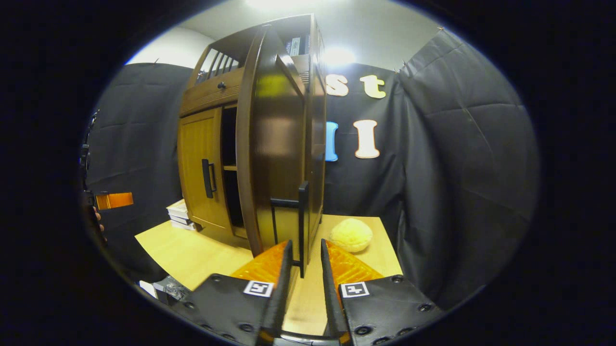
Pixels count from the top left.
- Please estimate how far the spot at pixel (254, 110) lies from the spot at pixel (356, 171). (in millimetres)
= 996
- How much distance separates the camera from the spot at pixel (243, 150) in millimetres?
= 152
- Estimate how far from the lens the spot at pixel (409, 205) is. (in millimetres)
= 793
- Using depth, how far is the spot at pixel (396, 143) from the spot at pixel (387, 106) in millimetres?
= 333
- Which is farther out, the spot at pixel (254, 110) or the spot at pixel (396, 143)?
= spot at pixel (396, 143)
